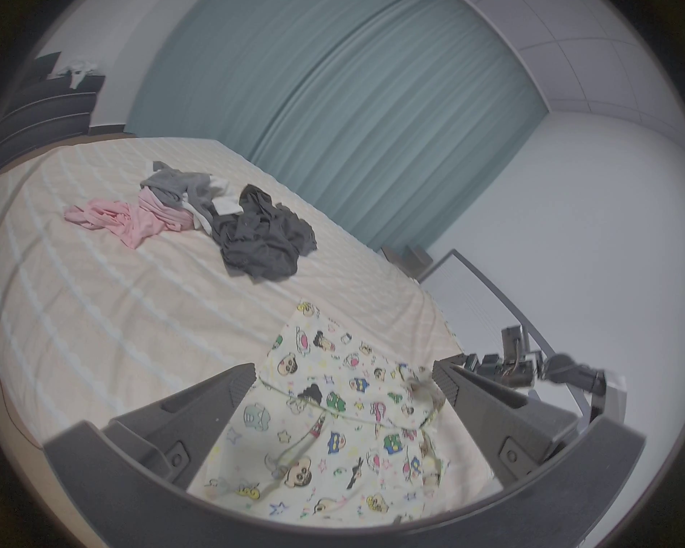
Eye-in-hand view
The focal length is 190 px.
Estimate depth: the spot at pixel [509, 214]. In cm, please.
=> 109.0 cm
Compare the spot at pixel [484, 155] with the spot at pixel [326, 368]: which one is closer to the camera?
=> The spot at pixel [326, 368]
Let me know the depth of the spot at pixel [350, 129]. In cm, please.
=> 118.7 cm
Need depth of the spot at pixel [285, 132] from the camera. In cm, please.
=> 117.1 cm
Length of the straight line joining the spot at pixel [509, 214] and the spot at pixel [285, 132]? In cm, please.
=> 181.3 cm
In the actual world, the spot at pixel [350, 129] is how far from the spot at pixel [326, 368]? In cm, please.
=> 151.9 cm
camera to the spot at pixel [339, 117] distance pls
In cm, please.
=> 113.4 cm
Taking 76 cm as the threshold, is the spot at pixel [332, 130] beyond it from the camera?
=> Yes
